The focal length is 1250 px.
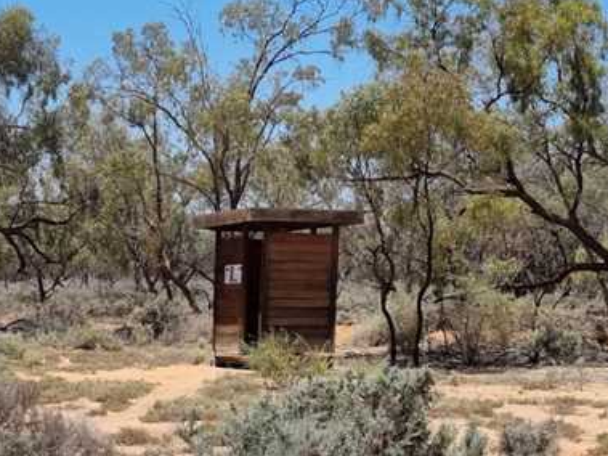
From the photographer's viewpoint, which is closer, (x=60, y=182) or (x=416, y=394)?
(x=416, y=394)

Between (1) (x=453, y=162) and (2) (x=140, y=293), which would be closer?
(1) (x=453, y=162)

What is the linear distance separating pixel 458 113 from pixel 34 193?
15.1 meters

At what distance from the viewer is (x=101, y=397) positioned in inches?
687

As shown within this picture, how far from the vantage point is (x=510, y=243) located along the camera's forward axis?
47.6 m

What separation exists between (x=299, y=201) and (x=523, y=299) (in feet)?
48.6

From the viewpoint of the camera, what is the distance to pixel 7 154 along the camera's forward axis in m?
31.7

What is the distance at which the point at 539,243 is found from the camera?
47.8 meters

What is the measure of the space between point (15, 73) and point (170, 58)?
23.8ft

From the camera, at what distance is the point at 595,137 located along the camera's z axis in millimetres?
26706

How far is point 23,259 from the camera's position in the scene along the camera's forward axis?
112ft

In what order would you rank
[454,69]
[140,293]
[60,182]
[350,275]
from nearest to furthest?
[454,69] → [60,182] → [140,293] → [350,275]

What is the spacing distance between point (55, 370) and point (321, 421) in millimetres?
14830

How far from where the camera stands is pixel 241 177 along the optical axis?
123ft

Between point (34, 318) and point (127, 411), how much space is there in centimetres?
1861

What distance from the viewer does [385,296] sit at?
2512cm

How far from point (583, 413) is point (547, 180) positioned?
1535 centimetres

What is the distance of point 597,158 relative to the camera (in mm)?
26971

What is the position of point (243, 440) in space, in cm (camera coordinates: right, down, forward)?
(-42, 147, 860)

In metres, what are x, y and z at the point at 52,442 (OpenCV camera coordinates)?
(-2.14, 1.83, 10.64)

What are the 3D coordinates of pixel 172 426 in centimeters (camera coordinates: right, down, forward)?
(-155, 234, 1470)

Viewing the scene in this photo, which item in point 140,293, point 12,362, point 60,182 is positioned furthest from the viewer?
point 140,293
